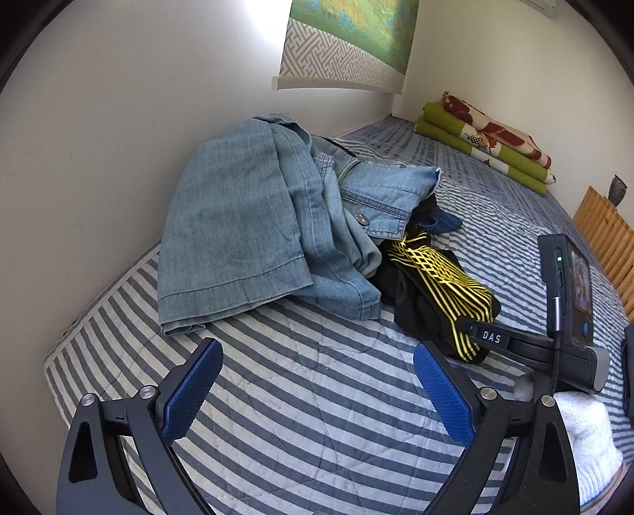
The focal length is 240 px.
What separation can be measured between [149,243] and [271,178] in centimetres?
23.0

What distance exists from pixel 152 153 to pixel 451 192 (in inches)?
26.37

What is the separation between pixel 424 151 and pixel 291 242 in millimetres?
921

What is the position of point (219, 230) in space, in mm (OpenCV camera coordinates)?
(-110, -43, 252)

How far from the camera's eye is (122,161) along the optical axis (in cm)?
21.0

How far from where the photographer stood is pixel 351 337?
26.0 cm

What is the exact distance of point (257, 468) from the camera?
154mm

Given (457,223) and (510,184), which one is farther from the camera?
(510,184)

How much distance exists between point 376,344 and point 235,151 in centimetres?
29.8

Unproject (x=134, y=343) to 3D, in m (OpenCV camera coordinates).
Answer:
(-0.216, 0.086, 0.215)

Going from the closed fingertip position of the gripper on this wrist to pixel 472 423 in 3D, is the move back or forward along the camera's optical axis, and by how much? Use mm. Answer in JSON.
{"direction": "back", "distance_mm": 76}

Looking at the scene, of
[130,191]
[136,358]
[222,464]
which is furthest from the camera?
[130,191]

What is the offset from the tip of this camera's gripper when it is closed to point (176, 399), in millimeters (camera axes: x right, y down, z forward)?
(-48, 9, -67)

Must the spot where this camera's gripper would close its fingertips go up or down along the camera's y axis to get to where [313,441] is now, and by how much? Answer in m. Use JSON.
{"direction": "down", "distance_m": 0.118}

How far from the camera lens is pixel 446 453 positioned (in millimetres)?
166

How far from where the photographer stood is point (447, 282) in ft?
0.84

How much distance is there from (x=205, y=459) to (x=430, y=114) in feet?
4.85

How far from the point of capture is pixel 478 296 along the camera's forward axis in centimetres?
24.4

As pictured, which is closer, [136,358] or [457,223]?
[136,358]

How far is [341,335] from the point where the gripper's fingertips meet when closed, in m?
0.14

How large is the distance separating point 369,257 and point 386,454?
21.1cm

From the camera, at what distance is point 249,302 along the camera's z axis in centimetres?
24.5

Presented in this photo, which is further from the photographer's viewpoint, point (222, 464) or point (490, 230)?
point (490, 230)

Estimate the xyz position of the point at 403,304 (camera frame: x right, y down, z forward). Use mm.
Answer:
(95, 40, 264)

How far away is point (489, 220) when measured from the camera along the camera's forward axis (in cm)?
49.5

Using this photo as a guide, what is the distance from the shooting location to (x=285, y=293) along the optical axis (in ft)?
0.80

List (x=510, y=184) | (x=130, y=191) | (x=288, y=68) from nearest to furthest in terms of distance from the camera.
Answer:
1. (x=130, y=191)
2. (x=288, y=68)
3. (x=510, y=184)
